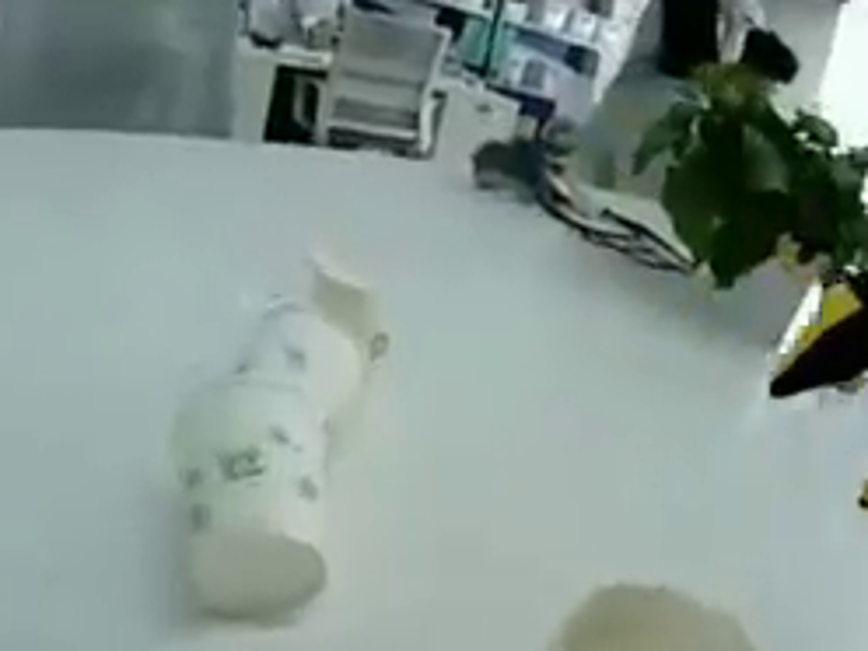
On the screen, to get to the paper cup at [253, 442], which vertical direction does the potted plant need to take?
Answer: down
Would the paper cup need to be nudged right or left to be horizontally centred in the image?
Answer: right
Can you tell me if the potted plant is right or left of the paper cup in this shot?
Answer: right
